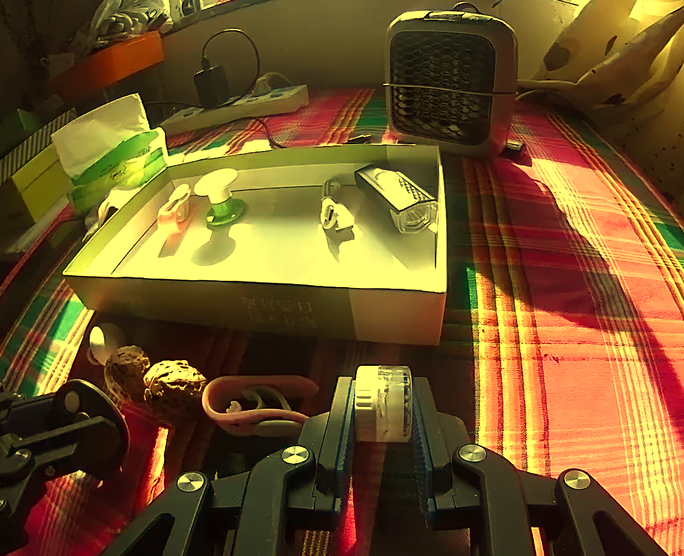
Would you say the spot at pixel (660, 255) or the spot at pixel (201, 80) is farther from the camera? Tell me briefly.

The spot at pixel (201, 80) is deeper.

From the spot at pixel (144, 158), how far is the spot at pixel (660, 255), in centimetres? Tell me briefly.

It's about 49.9 cm.

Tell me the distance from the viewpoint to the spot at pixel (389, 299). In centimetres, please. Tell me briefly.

I'd say 13.3 cm.

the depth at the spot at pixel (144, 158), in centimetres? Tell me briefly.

The spot at pixel (144, 158) sits about 33.0 cm away.

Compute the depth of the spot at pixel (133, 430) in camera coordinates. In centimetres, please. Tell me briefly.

The spot at pixel (133, 430) sits about 13.8 cm away.

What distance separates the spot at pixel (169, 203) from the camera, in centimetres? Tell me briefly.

Approximately 25.1 cm.

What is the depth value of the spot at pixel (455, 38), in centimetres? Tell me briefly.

Somewhere near 21.3 cm.

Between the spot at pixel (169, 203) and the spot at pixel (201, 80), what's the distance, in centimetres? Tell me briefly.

They're about 34.1 cm apart.

